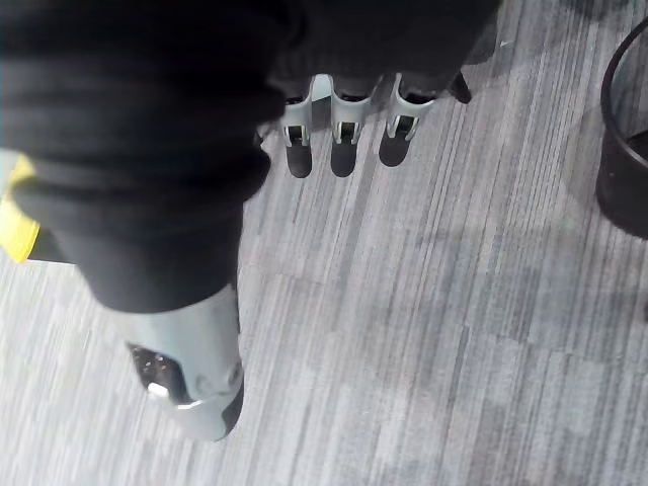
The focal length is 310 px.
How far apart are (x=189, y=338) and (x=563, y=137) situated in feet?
2.256

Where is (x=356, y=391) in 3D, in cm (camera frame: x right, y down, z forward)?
(8.3, 27.3, 61.4)

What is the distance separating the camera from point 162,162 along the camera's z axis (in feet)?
0.145

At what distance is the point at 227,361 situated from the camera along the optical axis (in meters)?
0.071

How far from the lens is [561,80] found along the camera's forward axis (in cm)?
54.2

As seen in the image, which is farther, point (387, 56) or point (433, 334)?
point (433, 334)

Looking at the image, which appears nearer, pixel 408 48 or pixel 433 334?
pixel 408 48

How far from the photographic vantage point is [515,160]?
1.818 feet

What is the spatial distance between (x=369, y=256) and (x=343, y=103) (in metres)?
0.517

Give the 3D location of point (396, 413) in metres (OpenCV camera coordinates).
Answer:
(0.153, 0.299, 0.578)

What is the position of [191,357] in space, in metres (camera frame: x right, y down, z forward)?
(-0.026, 0.022, 0.065)

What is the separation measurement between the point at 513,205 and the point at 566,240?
9.9cm

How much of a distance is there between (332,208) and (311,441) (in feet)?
1.650

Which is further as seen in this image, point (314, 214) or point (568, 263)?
point (314, 214)

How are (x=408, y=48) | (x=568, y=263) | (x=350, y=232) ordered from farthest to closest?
(x=350, y=232)
(x=568, y=263)
(x=408, y=48)

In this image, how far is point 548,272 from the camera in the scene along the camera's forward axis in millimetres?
509

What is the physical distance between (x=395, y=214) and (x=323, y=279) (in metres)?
0.210

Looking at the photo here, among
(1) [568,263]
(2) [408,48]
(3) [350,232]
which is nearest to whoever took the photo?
(2) [408,48]

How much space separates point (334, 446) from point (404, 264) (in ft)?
1.280

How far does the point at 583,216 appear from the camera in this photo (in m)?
0.496

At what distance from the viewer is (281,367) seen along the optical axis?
694 mm

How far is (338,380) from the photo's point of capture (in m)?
0.632

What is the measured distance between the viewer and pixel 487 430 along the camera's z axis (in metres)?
0.514
